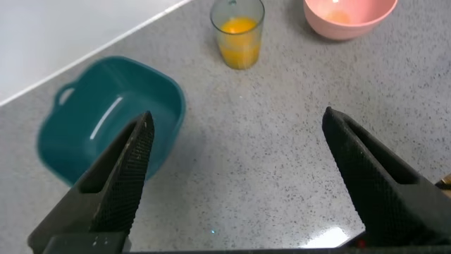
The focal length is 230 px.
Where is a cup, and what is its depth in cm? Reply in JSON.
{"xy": [237, 16], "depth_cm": 38.5}
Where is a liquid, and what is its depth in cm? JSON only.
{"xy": [240, 45], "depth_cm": 36.6}
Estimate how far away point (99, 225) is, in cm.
6.7
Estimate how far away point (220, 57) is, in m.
0.454
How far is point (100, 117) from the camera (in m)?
0.432
